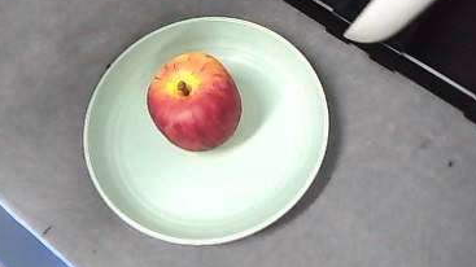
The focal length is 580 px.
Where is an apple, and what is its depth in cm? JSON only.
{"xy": [195, 101], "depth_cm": 43.1}
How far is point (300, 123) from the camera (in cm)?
47.7
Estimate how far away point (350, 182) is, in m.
0.468
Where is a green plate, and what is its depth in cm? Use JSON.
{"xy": [221, 195], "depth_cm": 47.7}
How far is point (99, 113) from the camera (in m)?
0.497
